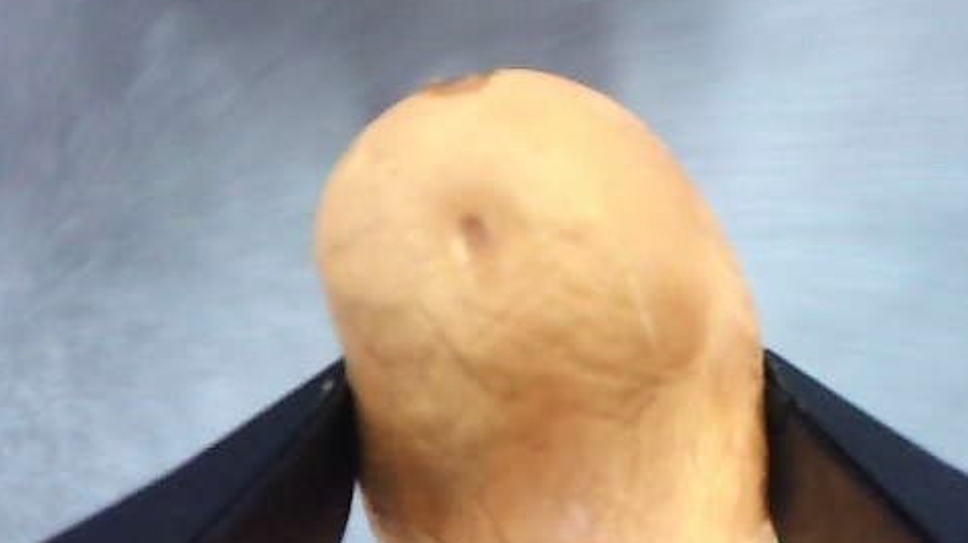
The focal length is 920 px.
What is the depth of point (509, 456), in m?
0.113
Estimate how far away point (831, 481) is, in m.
0.114
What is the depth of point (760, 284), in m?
0.230
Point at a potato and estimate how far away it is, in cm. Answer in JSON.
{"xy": [539, 306], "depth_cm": 11.0}
